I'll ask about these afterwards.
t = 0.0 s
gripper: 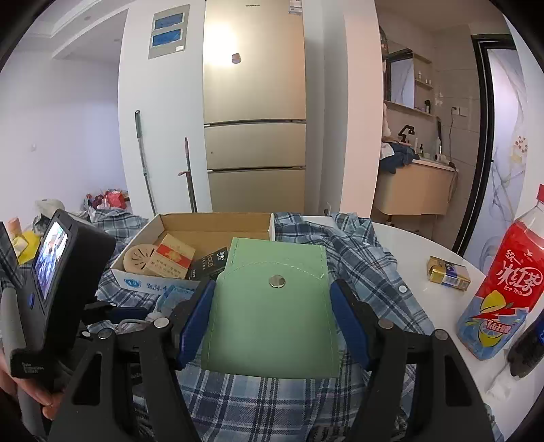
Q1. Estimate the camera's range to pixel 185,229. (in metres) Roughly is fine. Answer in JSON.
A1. {"answer_m": 0.4}

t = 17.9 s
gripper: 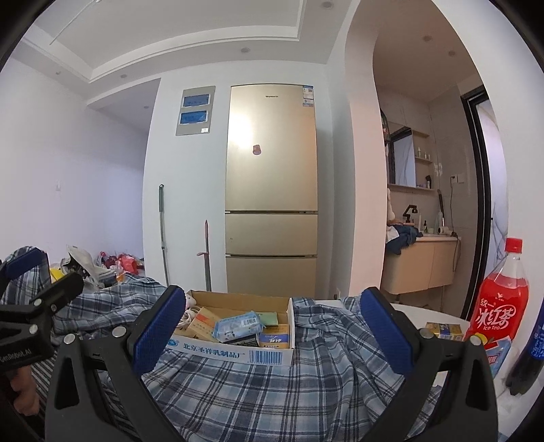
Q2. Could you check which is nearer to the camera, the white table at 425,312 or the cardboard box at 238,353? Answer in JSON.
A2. {"answer": "cardboard box"}

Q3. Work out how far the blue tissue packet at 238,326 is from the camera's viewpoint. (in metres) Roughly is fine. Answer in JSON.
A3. {"answer_m": 0.3}

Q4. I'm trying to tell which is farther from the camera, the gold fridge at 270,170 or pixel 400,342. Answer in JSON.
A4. {"answer": "gold fridge at 270,170"}

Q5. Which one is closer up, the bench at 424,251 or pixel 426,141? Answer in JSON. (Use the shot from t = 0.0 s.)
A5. {"answer": "bench at 424,251"}

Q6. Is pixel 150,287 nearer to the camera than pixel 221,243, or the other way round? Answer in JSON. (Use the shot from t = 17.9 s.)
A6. {"answer": "pixel 150,287"}

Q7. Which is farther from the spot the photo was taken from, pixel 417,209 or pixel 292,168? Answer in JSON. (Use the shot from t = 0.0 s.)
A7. {"answer": "pixel 417,209"}

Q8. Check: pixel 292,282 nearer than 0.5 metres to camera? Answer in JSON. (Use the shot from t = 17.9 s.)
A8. {"answer": false}

